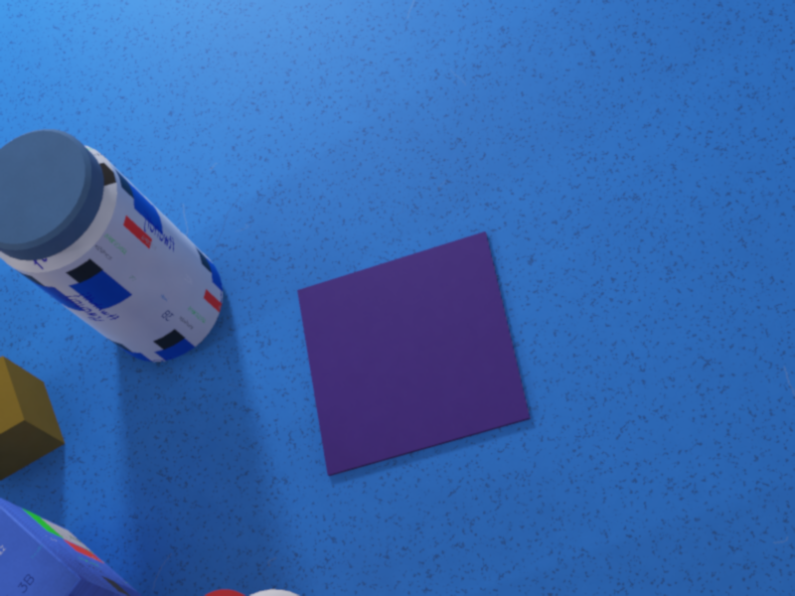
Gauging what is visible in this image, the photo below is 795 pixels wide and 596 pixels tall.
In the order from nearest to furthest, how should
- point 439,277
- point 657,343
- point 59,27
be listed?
1. point 657,343
2. point 439,277
3. point 59,27

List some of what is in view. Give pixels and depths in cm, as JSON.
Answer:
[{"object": "jar", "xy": [102, 247], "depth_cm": 61.6}]

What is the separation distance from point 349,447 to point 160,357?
0.11 meters

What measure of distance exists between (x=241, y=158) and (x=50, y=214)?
0.561 ft

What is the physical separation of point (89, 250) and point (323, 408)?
5.47 inches

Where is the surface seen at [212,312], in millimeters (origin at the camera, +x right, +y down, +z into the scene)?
(-93, 7, 706)

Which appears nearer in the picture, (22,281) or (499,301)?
(499,301)

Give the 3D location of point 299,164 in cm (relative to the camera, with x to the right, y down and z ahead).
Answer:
(-5.1, -7.0, 74.0)

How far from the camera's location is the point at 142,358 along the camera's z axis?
710 millimetres

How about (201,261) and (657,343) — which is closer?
(657,343)

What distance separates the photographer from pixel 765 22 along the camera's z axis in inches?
27.09

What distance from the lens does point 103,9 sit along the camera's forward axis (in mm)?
825

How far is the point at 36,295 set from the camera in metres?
0.76

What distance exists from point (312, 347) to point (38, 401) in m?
0.14

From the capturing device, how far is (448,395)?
2.165 ft

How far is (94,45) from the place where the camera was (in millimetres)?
816

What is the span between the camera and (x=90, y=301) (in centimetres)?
64.3

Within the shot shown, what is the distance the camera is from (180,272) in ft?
2.21
